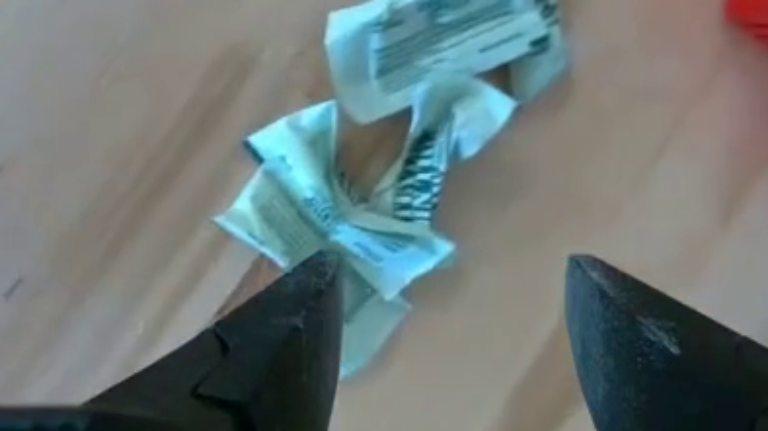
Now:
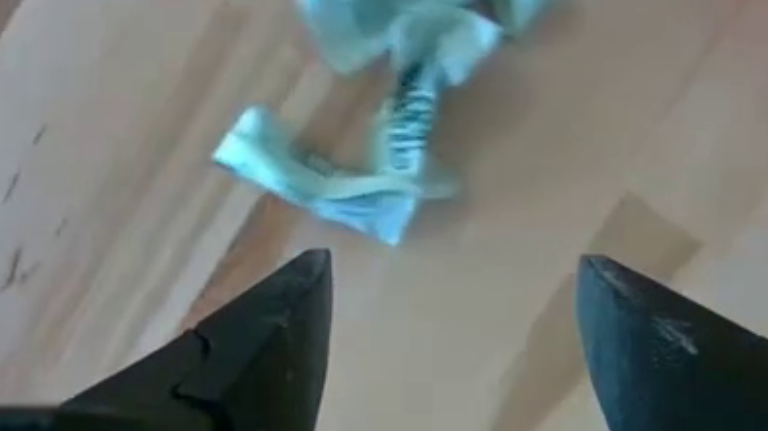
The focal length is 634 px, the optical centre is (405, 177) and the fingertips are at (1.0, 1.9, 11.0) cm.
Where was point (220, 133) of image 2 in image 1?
[216, 186]
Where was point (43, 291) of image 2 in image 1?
out of view
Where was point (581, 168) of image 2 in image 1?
[564, 240]
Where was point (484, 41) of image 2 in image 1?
[497, 113]
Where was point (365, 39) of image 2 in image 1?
[386, 94]
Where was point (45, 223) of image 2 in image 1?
out of view
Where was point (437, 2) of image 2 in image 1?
[458, 69]
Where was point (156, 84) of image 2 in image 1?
[147, 126]
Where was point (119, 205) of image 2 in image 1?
[88, 264]
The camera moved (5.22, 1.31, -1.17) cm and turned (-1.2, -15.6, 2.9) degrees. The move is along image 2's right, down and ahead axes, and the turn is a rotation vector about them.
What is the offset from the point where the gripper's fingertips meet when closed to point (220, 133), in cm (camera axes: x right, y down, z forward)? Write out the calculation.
In image 1: (216, 186)
Lens distortion: small
Without the rotation = (216, 186) rotated by (1.2, 15.6, -2.9) degrees = (394, 177)
Disparity in x = 394 - 220 = 174 px
Pixels from centre = 394 - 405 = -11 px
Depth = (focal length × move right - pixels from centre × move ahead) / disparity = (634 × 5.22 - (-11) × (-1.17)) / 174 = (3309.48 - 12.87) / 174 = 3296.61 / 174 = 18.9 cm
Right of the camera = (x - centre x) × depth / focal length = (220 - 405) × 18.9 / 634 = -5.5 cm
Down from the camera = (y - centre y) × depth / focal length = (133 - 177) × 18.9 / 634 = -1.3 cm
Offset = (right, down, depth) - fingertips = (-5.5, -1.3, 18.9) - (1.0, 1.9, 11.0) = (-6.5, -3.2, 7.9) cm
Would closing now pinch that exact spot? no
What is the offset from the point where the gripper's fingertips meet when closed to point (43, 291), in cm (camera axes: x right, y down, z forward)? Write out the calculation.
In image 1: out of view, so can't triangulate
Depth by eye ≈ 19.1 cm
Right of the camera = (x - centre x) × depth / focal length = (43 - 405) × 19.1 / 634 = -10.9 cm
Down from the camera = (y - centre y) × depth / focal length = (291 - 177) × 19.1 / 634 = 3.4 cm
Offset = (right, down, depth) - fingertips = (-10.9, 3.4, 19.1) - (1.0, 1.9, 11.0) = (-11.9, 1.5, 8.1) cm
Would closing now pinch that exact spot? no
